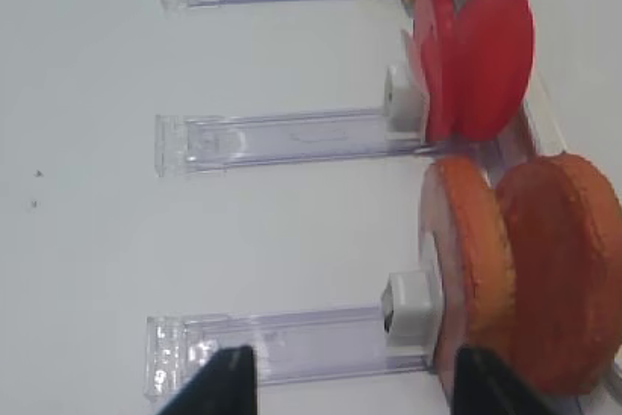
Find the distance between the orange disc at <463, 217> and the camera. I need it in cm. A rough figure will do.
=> 26 cm
